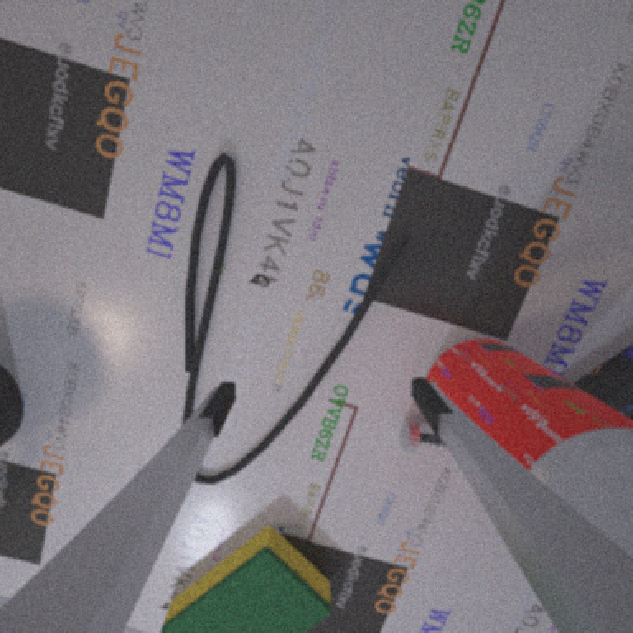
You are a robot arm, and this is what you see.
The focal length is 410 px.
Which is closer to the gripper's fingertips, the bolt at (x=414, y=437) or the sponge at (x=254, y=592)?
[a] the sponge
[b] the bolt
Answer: [b] the bolt
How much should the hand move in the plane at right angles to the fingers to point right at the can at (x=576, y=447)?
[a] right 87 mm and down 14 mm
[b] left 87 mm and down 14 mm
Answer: [a] right 87 mm and down 14 mm
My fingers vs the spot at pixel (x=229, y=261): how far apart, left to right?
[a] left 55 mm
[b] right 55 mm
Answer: [a] left 55 mm
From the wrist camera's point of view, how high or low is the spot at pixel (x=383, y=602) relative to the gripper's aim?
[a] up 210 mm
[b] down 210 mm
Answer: [b] down 210 mm
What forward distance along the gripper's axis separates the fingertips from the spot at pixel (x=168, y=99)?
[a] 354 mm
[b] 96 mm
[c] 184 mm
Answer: [b] 96 mm
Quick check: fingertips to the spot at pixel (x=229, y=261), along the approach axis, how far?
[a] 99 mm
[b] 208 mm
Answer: [a] 99 mm
